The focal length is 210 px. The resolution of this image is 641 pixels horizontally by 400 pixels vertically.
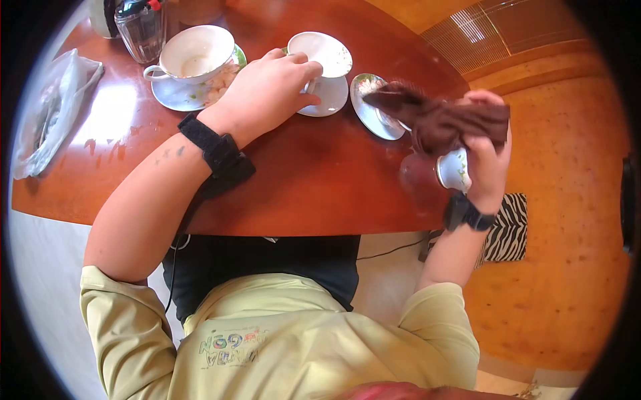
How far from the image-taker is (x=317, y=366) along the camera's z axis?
166 millimetres

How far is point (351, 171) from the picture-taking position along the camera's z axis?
33.5 cm

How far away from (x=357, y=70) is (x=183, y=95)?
36.1 cm

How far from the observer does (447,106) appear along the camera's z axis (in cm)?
17.9

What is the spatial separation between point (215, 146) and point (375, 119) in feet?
0.966

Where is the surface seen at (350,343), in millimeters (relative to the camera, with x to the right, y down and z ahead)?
(35, 175, 215)

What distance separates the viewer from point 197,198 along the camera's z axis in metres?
0.241

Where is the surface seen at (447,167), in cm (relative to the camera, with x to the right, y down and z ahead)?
(30.8, -9.4, 43.1)

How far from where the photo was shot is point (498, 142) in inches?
6.37

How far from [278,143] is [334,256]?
1.157 feet

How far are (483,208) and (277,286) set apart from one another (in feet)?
1.221

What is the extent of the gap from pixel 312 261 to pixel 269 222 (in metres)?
0.252

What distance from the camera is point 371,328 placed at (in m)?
0.268

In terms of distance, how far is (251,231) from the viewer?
0.864 ft

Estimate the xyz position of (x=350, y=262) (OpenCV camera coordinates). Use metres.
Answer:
(0.080, 0.167, 0.576)

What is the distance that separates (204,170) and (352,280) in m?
0.505

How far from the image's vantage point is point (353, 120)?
1.188 feet

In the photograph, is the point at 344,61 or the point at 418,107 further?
the point at 344,61

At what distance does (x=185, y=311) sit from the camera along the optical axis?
31.1 cm
